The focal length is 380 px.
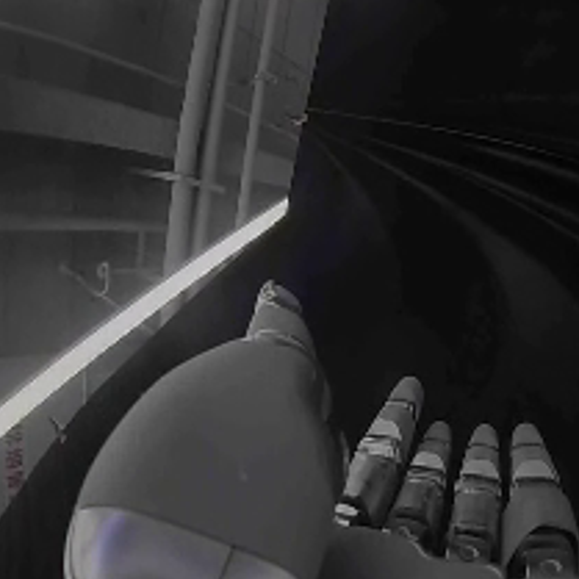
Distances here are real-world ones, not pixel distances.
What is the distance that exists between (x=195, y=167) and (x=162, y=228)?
43.5 centimetres

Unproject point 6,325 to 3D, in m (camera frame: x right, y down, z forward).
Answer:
(-1.913, 0.177, 2.118)

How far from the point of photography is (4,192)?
1802 millimetres

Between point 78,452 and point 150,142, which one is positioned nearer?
point 78,452

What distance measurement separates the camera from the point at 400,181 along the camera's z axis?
1.006 m

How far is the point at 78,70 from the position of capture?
6.185 ft

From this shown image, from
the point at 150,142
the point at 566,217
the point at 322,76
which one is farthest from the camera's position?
the point at 150,142

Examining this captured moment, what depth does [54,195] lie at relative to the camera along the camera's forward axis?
6.598ft

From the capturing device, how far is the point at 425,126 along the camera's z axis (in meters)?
1.023

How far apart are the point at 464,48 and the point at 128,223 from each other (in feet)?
6.686

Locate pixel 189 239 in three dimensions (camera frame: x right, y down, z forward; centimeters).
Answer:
(-60.3, -24.4, 220.7)

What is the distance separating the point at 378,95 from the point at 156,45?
1689mm

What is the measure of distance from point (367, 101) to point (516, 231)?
62.2 centimetres

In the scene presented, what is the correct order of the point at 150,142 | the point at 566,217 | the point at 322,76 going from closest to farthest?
1. the point at 566,217
2. the point at 322,76
3. the point at 150,142

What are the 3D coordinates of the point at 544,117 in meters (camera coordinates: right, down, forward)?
(0.689, -0.384, 0.834)

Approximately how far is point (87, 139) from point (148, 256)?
75.6 cm

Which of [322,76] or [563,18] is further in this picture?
[322,76]

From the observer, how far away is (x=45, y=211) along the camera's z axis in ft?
6.557

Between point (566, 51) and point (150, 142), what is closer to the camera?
point (566, 51)

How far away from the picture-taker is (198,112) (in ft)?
6.600

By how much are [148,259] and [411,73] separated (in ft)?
6.136

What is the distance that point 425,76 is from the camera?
1064mm

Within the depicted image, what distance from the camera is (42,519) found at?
29.04 inches
